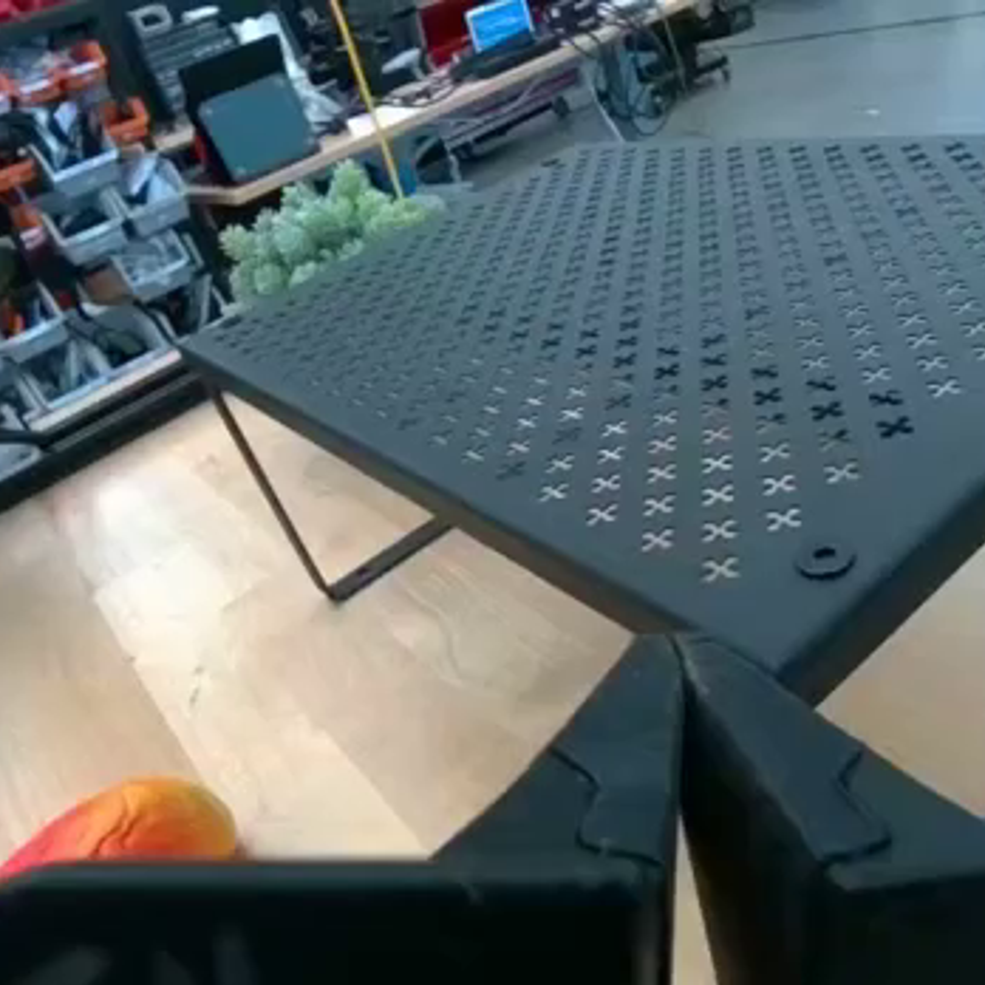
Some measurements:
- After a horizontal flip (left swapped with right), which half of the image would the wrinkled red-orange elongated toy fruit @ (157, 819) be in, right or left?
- Right.
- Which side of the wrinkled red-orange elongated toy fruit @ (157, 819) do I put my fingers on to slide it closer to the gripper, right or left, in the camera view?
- Left.
